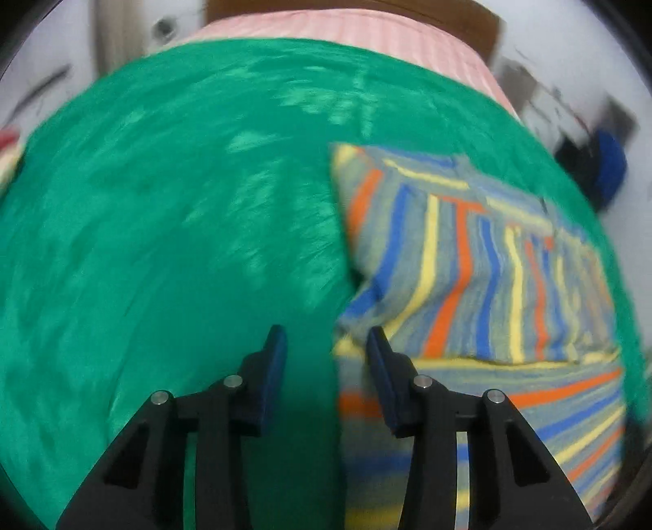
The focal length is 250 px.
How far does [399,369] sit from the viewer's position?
8.6 centimetres

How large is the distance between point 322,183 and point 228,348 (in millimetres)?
130

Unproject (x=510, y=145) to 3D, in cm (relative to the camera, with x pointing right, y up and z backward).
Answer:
(37.5, 25.4, -36.3)

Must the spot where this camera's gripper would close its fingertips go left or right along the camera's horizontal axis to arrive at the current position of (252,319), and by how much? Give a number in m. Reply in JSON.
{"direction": "left", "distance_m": 0.036}

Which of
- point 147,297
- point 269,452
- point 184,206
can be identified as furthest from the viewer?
point 184,206

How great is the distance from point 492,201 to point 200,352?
0.281m

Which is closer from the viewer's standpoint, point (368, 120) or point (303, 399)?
point (303, 399)

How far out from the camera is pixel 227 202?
155 mm

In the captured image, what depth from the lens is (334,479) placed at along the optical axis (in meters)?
0.087

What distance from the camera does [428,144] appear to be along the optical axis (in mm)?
255

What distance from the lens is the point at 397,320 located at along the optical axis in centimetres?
12.8

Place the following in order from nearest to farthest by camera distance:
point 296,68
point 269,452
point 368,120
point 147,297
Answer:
point 269,452
point 147,297
point 368,120
point 296,68

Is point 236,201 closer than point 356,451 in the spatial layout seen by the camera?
No

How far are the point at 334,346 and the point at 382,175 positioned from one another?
0.137 meters

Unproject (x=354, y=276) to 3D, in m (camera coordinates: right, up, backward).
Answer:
(0.016, -0.004, -0.144)

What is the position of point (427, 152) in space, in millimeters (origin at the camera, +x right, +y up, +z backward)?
(112, 129, -240)

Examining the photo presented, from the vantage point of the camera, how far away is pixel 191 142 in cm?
18.5

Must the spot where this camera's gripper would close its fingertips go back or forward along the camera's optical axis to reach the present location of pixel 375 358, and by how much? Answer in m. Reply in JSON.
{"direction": "back", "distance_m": 0.032}

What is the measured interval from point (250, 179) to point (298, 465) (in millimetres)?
178

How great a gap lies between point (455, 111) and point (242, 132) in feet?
1.386

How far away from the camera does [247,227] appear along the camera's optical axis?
5.83 inches

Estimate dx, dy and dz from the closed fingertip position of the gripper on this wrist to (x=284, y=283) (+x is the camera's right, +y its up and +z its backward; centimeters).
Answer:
(-2.2, 2.7, -0.3)

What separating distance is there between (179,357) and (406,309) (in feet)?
0.391

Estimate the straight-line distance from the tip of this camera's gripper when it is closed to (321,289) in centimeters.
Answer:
2.5

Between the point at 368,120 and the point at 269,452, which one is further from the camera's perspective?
the point at 368,120

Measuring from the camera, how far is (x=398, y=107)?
1.003 feet

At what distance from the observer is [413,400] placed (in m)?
0.071
